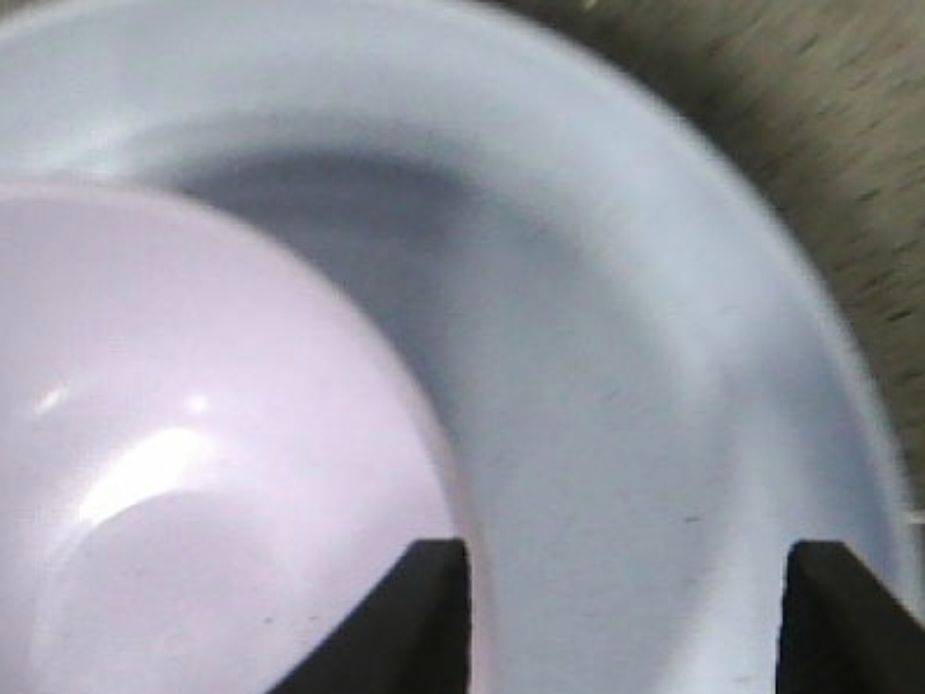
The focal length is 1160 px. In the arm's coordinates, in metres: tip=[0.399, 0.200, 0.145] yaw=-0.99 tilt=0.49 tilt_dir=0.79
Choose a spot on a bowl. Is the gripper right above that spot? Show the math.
Bowl: at (160, 454)
Where the gripper would land: (671, 571)
Offset right in the image ≈ -0.087 m
Offset up in the image ≈ 0.017 m
Image right, in the arm's axes = (cos(yaw), sin(yaw)) = (cos(-0.99), sin(-0.99)) = (0.549, -0.836)
Image up, in the arm's axes = (-sin(yaw), cos(yaw)) = (0.836, 0.549)
Move = offset right × image right + offset up × image up = -0.087 × (0.549, -0.836) + 0.017 × (0.836, 0.549) = (-0.034, 0.082) m
Goal = tip + move = (0.399, 0.200) + (-0.034, 0.082) = (0.365, 0.282) m
Distance to move = √((-0.034)² + 0.082²) = 0.089 m
Lined up (within 0.02 m)? 0.089 ≥ 0.02, so no
